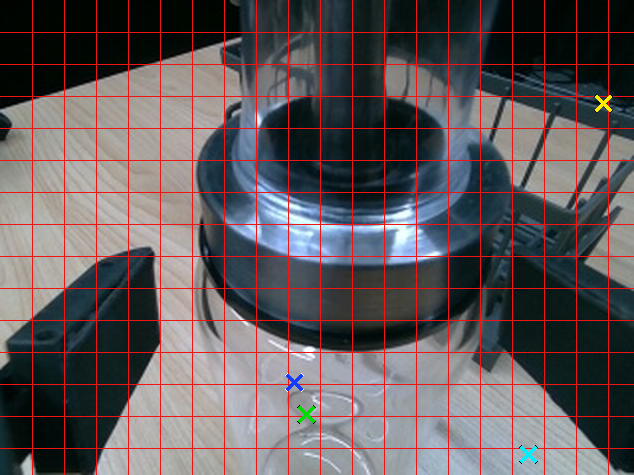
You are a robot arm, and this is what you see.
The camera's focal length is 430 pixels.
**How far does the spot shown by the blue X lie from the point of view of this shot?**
7.4 centimeters

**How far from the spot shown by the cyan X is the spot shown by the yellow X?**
199.9 centimeters

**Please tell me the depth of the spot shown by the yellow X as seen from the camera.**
178.5 centimeters

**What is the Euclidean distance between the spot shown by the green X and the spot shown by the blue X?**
1.1 centimeters

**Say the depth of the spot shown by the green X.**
8.1 centimeters

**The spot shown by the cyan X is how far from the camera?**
19.7 centimeters

